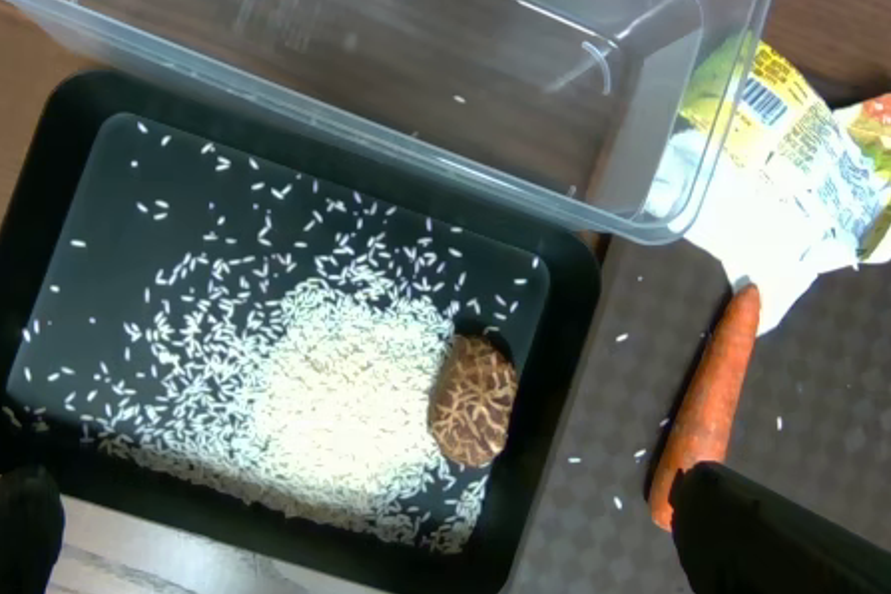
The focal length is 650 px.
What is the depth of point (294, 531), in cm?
32.5
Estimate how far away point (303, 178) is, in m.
0.335
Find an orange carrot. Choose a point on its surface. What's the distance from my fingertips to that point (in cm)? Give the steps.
Where the fingertips would meet: at (364, 499), depth ≈ 9.5 cm
Orange carrot: at (708, 409), depth ≈ 33.3 cm
Forward = object depth - fingertip depth = 33.3 - 9.5 = 23.8 cm
Right of the fingertips ≈ 17.6 cm
Down from the fingertips ≈ 3.9 cm
Total distance = √(forward² + right² + down²) = √(23.8² + 17.6² + 3.9²) = 29.9 cm
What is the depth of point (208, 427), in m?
0.326
